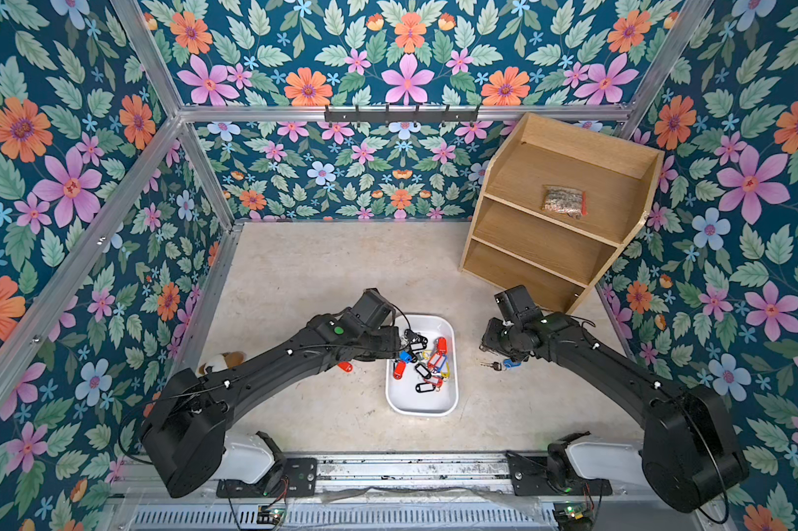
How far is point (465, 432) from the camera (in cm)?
81.7
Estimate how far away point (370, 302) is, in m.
0.64
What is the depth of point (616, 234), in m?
0.76
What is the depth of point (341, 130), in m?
1.01
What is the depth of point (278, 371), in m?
0.50
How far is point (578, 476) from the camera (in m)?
0.63
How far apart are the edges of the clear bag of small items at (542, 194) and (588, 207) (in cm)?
9.7
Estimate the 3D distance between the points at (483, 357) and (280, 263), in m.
0.65
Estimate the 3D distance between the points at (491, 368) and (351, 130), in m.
0.74
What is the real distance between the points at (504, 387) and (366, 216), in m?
0.69
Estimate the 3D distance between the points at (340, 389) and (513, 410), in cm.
41.2
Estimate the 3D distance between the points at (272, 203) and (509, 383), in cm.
89.8
